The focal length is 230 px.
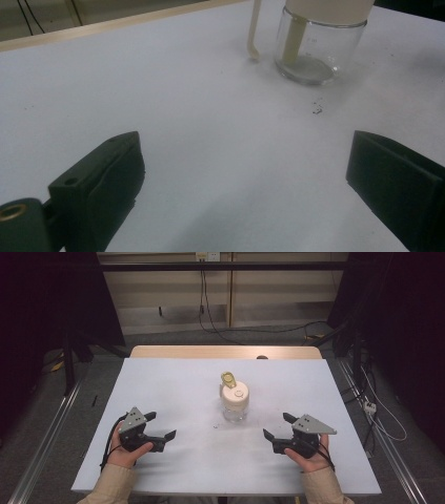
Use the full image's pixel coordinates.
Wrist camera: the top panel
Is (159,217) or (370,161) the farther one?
(159,217)

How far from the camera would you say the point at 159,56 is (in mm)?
286

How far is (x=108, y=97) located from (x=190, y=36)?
0.16m

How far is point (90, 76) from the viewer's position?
25.0cm

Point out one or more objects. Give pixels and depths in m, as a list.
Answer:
- cream stick (252, 28): 0.275 m
- jar (319, 50): 0.235 m

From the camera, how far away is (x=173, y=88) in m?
0.24

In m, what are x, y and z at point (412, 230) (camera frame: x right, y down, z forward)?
(0.053, 0.029, 0.064)

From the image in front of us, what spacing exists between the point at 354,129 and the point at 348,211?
0.09 m

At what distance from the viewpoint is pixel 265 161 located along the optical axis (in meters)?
0.18

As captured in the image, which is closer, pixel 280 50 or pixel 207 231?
pixel 207 231

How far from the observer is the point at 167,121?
205mm

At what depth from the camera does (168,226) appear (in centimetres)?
13.9

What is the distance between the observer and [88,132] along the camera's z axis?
0.19 meters

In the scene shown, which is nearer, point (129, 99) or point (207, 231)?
point (207, 231)

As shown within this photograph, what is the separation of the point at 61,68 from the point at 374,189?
12.23 inches

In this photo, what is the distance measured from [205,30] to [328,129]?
24.2 centimetres

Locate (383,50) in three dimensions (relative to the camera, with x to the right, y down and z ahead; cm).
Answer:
(23.9, -11.2, 33.6)

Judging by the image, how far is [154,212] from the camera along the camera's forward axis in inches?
5.71
